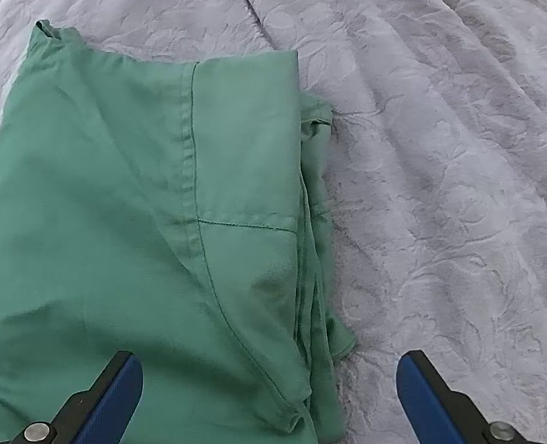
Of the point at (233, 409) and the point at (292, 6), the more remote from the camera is the point at (292, 6).
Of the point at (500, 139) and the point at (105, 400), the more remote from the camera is the point at (500, 139).
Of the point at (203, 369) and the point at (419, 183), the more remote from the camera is the point at (419, 183).
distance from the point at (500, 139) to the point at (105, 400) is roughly 27 cm
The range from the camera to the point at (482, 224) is 21 cm.
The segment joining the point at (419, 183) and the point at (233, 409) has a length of 17 cm.
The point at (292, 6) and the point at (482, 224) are 23 cm apart.
